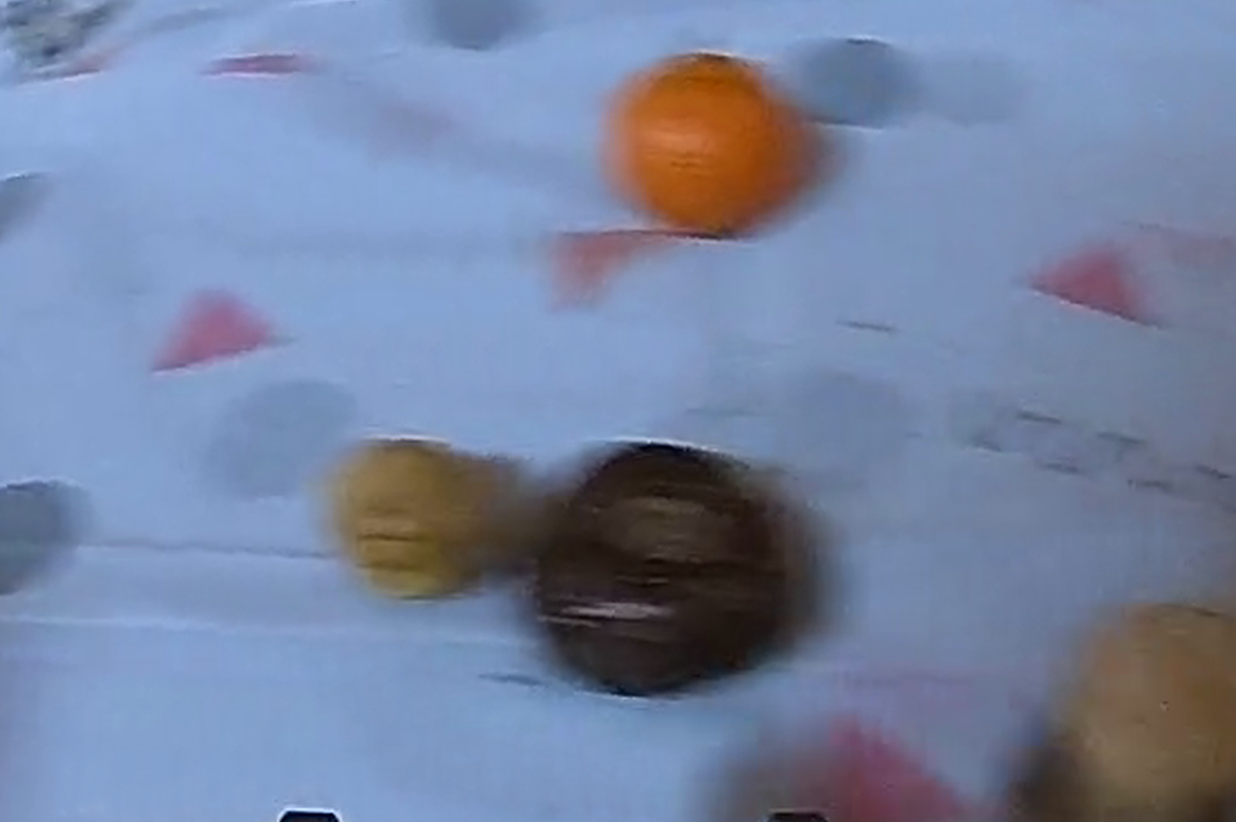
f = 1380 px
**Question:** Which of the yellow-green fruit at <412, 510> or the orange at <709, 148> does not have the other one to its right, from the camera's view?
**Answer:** The orange.

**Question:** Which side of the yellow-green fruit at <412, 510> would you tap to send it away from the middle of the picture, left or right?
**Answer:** Right.

